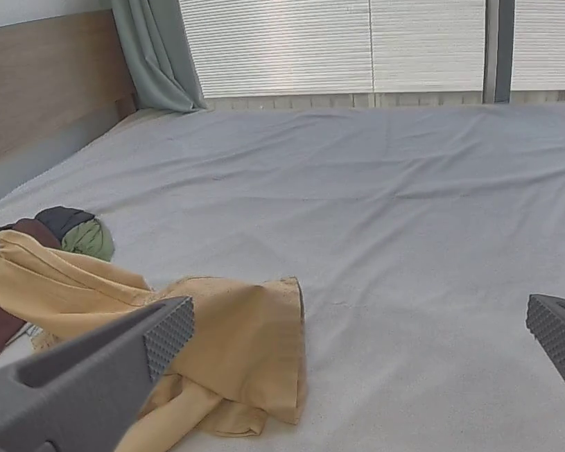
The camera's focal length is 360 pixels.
So is the surface at (202, 153) further from the camera than 50 centimeters, would you say?
Answer:
yep
does the surface at (414, 67) exceed 93 centimeters in distance from the camera
Answer:
yep
Estimate depth: the surface at (535, 275). A rough figure will do.
Answer:
50 centimeters
What depth would a depth sensor at the camera report for the surface at (428, 166)? A rough figure will do.
Answer:
85 centimeters
Is the surface at (227, 4) in front of the surface at (328, 330), as seen from the camera?
Answer:
nope
How much distance separates the camera from the surface at (82, 236)? A rough figure will do.
Answer:
75 centimeters
Find the distance between the surface at (535, 275) and the surface at (227, 4). A rough figure will do.
Answer:
146 centimeters
